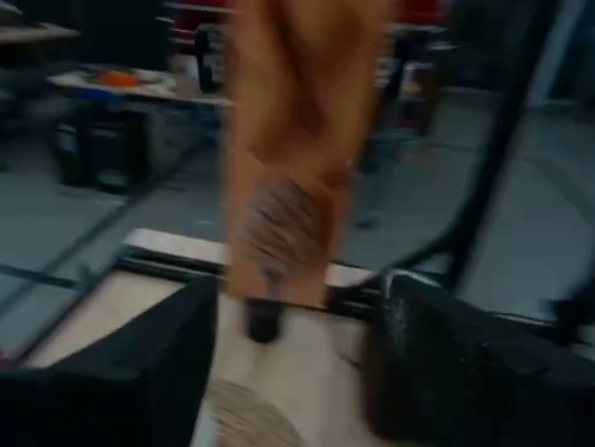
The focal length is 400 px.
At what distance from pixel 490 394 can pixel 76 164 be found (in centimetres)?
356.4

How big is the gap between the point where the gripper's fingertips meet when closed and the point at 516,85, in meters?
0.624

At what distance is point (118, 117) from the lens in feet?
10.315

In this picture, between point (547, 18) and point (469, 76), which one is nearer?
point (547, 18)

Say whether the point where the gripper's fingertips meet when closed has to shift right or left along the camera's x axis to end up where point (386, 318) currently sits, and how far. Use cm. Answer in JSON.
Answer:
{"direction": "right", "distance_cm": 13.5}

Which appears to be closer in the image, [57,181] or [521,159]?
[57,181]

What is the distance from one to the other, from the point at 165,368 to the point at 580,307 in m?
0.913

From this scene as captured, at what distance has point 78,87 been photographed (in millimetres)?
3043

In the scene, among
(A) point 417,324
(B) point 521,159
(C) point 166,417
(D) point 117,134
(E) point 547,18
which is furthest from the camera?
(B) point 521,159

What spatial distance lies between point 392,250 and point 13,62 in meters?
3.750

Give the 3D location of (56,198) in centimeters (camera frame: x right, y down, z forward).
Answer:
(-187.3, -19.8, 300.6)

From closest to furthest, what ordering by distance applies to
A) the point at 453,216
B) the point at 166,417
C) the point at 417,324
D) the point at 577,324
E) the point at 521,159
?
the point at 166,417
the point at 417,324
the point at 577,324
the point at 453,216
the point at 521,159

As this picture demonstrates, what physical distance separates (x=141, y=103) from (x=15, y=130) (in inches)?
71.73

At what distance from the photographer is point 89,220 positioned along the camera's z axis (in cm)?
278.5

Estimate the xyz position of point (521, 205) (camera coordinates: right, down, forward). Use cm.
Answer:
(208.4, -16.8, 384.1)

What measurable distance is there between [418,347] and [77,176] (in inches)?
141.05

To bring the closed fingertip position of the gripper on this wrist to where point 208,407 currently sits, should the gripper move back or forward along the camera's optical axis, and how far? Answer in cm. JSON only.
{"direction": "forward", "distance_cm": 52.9}

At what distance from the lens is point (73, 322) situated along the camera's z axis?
769 mm

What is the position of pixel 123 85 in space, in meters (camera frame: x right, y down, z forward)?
(-1.363, -1.081, 3.065)

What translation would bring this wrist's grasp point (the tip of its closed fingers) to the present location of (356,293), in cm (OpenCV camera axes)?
(11.9, 12.8, 74.6)

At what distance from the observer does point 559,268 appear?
2.936m

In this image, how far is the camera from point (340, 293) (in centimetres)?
87.5

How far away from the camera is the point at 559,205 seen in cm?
395.2

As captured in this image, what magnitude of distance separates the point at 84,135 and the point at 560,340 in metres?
3.226

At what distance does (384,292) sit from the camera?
27.41 inches

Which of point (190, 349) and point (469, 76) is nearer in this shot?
point (190, 349)

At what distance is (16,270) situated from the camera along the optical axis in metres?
2.236
